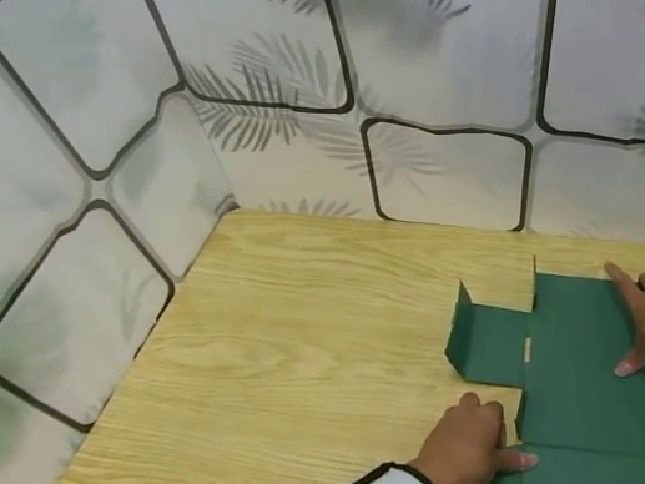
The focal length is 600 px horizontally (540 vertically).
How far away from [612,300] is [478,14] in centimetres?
38.9

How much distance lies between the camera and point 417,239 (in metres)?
0.764

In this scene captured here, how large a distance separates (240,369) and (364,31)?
1.337 ft

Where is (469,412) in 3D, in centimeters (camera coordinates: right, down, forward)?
(12.9, 16.9, 53.1)

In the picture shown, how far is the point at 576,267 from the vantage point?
0.684 m

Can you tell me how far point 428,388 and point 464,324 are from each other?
0.270 feet

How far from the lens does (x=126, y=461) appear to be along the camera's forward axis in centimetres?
64.4

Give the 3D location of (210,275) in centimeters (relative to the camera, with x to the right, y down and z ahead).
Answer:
(-12.8, 4.3, 77.7)

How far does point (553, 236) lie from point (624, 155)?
18.6 centimetres

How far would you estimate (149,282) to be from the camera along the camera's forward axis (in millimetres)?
728

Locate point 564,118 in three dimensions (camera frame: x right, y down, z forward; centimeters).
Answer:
(24.1, -13.9, 56.5)

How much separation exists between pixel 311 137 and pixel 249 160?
0.109 meters

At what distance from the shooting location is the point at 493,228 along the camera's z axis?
74.6 cm

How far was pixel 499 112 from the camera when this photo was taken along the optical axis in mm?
582

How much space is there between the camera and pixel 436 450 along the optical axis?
0.494 meters

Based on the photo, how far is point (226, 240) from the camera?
814 millimetres

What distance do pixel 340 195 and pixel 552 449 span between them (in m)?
0.413

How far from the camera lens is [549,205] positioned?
0.671 meters
